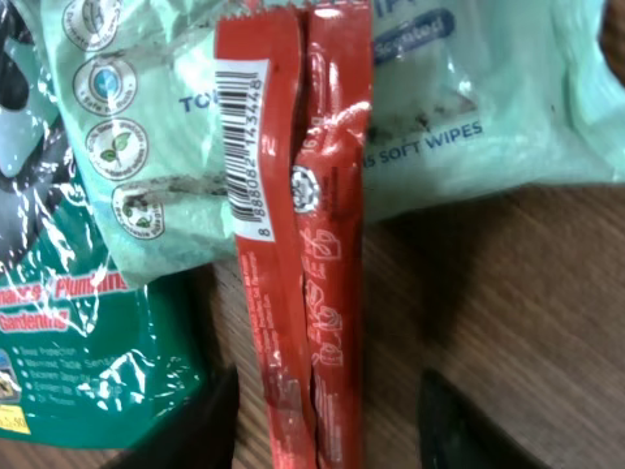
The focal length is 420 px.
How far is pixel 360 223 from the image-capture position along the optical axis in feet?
0.230

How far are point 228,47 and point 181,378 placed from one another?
0.101m

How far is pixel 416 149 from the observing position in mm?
75

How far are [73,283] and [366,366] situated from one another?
3.70 inches

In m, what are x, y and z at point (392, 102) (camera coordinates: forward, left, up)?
(0.073, -0.014, 0.023)

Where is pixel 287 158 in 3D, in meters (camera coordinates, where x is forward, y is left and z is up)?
(0.069, 0.004, 0.012)

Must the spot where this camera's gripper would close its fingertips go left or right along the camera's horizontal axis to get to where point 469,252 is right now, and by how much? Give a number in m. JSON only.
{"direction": "right", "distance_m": 0.034}

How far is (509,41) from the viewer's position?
70mm

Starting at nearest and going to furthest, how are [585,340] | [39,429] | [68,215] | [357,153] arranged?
[357,153] → [585,340] → [68,215] → [39,429]

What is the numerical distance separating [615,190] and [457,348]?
0.051 meters

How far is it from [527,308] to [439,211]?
0.100 ft

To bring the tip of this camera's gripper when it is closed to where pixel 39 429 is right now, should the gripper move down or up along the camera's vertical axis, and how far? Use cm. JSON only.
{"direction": "down", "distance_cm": 3.7}

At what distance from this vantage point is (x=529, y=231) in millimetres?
94

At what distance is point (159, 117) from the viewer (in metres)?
0.103

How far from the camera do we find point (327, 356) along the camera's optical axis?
0.254 ft

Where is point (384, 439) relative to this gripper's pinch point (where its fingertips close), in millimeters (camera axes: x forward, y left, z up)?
(23, -17, -23)

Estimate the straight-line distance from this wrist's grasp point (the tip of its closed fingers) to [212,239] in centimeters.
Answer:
4.4

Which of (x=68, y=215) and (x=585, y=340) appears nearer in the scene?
(x=585, y=340)

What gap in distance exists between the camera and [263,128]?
0.071m

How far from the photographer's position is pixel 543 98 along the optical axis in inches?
2.78

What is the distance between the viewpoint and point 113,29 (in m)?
0.104

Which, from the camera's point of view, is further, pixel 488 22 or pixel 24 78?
pixel 24 78

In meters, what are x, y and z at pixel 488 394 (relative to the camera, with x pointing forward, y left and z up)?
(0.104, -0.044, -0.040)

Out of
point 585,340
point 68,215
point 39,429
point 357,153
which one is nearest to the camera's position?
point 357,153

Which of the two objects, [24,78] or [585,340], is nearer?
[585,340]

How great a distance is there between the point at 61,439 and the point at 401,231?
14.6 cm

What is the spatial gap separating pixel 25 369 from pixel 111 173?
0.306ft
